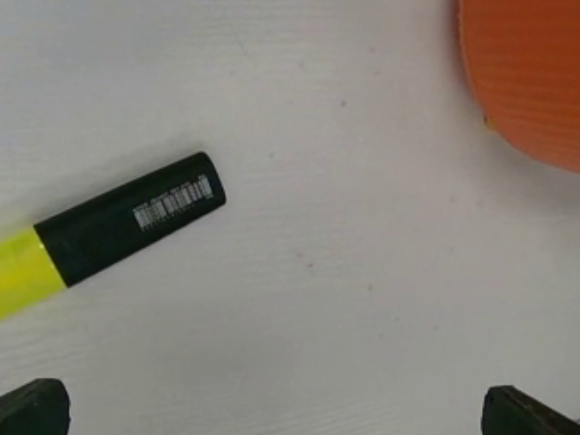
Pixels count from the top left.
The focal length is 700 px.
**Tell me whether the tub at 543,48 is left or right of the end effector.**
Right.

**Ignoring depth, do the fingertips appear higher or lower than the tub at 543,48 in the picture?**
Lower.

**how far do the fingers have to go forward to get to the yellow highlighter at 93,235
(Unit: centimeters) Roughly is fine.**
11 centimeters.

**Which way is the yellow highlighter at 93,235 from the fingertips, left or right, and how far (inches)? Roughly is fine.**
3 inches left.

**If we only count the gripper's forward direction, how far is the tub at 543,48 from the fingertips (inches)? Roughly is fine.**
6 inches.

